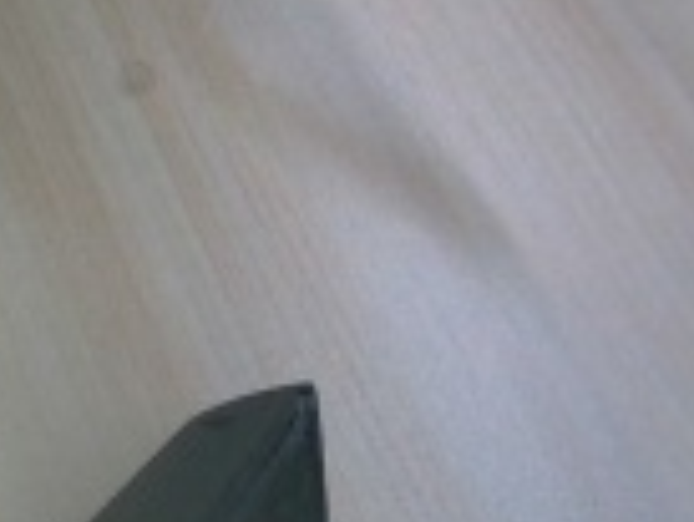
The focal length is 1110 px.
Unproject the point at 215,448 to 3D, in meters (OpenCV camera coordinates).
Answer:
(-0.010, 0.015, 0.092)

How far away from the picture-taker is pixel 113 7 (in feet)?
0.652

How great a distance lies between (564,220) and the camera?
6.93 inches

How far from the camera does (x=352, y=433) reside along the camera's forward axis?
163 millimetres

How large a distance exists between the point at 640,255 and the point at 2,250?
3.81 inches

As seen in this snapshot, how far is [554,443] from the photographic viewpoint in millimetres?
160

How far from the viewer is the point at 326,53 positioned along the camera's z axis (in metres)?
0.193

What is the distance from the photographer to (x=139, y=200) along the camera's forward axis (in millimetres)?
183

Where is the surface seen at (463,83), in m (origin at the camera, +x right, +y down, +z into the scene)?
(0.020, -0.029, 0.189)

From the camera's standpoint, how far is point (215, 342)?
17.1 cm

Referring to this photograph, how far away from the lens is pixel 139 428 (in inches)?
6.54

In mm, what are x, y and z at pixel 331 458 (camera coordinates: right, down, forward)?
(-2, 29, 162)

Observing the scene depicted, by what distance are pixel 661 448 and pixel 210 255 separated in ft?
0.245

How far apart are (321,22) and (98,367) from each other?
6.9 centimetres

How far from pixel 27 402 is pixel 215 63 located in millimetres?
62

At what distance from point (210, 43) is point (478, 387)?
0.074 metres

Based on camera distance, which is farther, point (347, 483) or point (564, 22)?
point (564, 22)

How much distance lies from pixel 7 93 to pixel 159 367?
0.174ft

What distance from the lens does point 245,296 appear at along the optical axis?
17.4 centimetres
